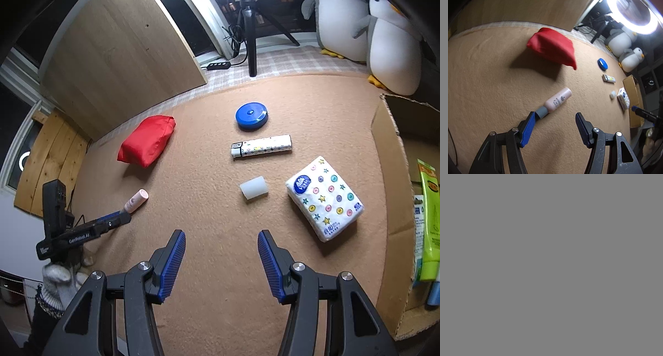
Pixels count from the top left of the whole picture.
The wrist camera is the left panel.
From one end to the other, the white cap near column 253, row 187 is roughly 3 centimeters.
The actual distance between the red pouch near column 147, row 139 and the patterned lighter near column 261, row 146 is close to 20 centimeters.
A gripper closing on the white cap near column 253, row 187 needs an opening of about 2 centimeters.
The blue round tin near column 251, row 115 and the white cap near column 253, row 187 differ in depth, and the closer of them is the white cap.
